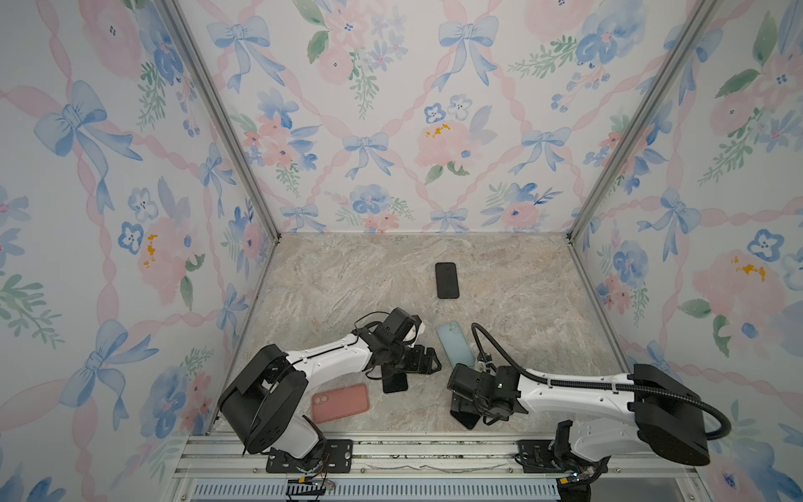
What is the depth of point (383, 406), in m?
0.836
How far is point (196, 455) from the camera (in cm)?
77.2
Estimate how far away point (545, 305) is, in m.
1.036
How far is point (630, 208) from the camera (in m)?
0.966
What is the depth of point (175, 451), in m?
0.753
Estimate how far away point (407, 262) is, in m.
1.149
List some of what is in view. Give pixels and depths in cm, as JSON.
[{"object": "pink phone case", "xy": [351, 400], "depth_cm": 85.4}]
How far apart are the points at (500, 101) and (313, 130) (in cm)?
55.4
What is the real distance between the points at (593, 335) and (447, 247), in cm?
56.3
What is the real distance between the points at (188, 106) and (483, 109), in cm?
78.0
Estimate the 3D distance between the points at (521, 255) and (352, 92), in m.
0.794
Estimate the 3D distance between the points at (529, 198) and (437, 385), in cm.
73.7
